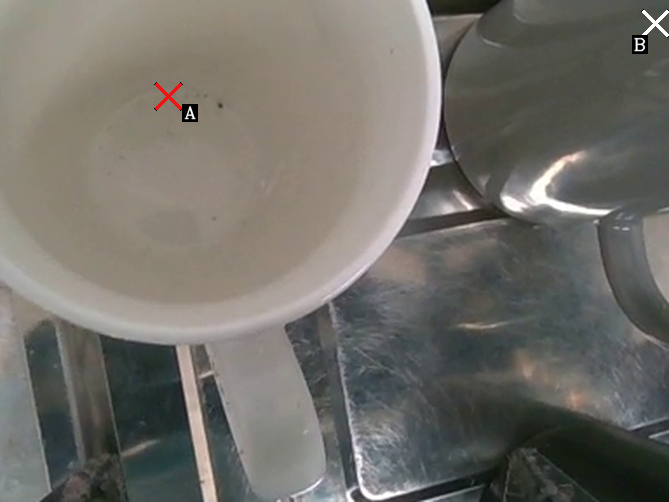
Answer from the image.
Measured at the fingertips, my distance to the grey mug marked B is 10.8 centimeters.
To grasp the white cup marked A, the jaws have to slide left.
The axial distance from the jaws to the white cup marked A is 12.0 centimeters.
